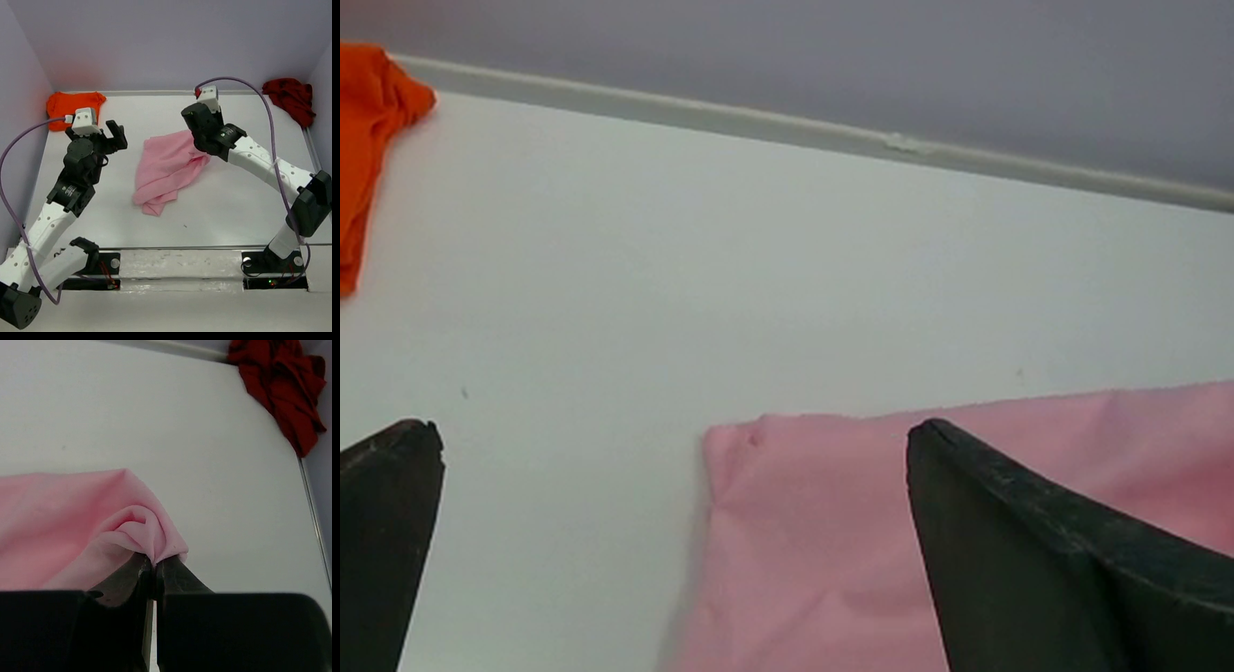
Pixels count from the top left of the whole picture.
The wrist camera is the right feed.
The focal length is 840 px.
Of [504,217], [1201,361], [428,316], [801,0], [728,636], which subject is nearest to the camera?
[728,636]

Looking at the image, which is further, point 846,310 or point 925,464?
point 846,310

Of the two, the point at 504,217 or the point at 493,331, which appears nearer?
the point at 493,331

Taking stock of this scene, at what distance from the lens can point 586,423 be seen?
18.32 inches

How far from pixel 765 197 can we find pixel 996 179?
21.1 centimetres

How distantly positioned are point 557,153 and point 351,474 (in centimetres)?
49.8

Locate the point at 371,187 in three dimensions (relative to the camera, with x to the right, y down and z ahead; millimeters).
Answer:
(-253, -90, 488)

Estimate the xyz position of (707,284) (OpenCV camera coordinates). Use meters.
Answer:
(-0.053, -0.034, 0.550)

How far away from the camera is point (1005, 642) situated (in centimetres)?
10.7

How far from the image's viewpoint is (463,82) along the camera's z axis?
59.6 cm

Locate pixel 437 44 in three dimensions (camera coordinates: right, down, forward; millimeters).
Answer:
(-254, -212, 589)

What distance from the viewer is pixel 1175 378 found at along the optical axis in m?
0.63

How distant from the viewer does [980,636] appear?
0.381 ft

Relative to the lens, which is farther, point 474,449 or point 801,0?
point 801,0

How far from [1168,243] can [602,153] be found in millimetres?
469

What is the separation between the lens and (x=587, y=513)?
437mm

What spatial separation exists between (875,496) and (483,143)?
0.35 metres

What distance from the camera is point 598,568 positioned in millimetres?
422

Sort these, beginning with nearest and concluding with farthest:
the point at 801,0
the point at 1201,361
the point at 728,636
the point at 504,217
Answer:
the point at 728,636, the point at 504,217, the point at 801,0, the point at 1201,361

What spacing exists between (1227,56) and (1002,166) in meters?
0.18

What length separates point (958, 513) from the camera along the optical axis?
125mm

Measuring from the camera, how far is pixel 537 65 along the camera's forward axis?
24.18 inches

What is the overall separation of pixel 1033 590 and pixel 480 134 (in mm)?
549
